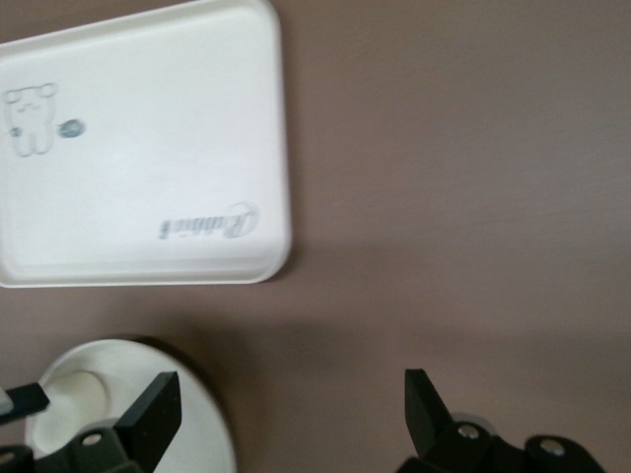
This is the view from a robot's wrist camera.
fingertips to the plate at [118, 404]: 24.3 centimeters
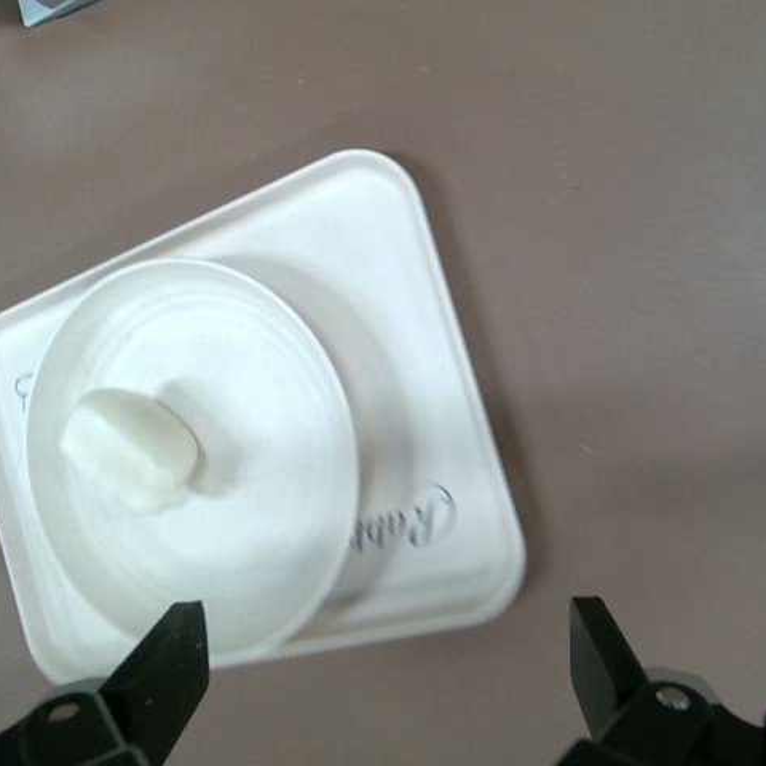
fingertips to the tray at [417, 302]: 15.1 centimeters
